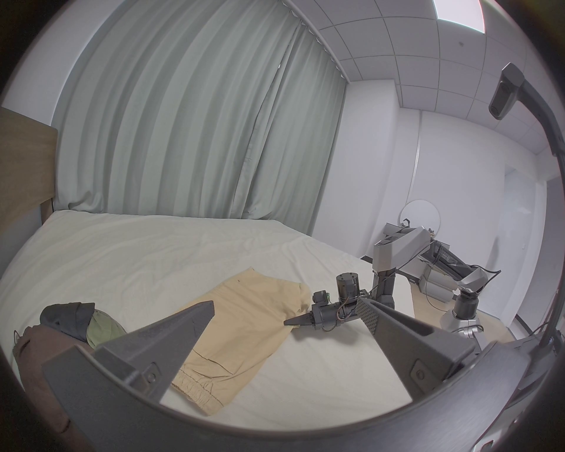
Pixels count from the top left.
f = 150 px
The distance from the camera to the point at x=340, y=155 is 7 feet.
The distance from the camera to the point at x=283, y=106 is 4 feet.
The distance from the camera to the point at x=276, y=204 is 6 feet.
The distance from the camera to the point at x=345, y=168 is 7 feet.
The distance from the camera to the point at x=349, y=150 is 7 feet.
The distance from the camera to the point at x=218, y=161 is 4 feet.
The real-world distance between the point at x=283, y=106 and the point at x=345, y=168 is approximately 4 feet.
